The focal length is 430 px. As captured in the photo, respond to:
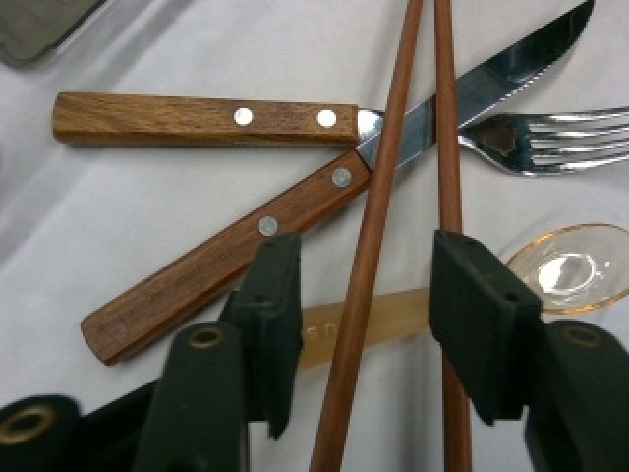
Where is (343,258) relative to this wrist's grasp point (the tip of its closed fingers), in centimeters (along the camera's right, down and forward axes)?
(-0.5, 0.0, 2.9)

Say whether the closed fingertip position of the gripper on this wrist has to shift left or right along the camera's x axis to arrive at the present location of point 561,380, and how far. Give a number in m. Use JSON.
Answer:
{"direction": "right", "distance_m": 0.020}

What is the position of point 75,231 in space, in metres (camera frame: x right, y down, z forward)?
(-0.077, -0.002, 0.140)

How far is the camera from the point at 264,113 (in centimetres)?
13.9

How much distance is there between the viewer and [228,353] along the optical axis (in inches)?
2.52

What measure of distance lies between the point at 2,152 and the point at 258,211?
89 mm

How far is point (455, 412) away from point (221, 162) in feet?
0.344

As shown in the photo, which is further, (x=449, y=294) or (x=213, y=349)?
(x=449, y=294)

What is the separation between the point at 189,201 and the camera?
144mm

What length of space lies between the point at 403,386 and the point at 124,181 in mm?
113

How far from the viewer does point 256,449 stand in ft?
0.416

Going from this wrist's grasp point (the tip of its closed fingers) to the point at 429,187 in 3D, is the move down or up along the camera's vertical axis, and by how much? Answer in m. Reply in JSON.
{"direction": "up", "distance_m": 0.024}

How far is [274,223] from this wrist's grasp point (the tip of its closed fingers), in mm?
33

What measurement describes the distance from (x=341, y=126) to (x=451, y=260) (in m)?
0.068

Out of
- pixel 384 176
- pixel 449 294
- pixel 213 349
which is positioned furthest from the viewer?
pixel 384 176

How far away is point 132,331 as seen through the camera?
0.409ft

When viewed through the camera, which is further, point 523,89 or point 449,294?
point 523,89

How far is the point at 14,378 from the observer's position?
0.129 metres

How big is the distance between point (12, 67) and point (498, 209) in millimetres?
176

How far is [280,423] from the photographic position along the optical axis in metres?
0.076

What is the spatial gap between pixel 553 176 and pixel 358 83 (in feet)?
0.257

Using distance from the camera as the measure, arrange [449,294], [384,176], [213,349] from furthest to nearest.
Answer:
[384,176]
[449,294]
[213,349]

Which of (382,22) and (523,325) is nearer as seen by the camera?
(523,325)

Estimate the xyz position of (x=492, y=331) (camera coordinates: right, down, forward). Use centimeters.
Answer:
(3.0, 1.6, 7.0)

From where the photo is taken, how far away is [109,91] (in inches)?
5.94

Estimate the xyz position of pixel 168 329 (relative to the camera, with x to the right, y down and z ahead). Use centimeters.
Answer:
(-4.5, 2.9, 13.4)

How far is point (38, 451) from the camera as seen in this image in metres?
0.051
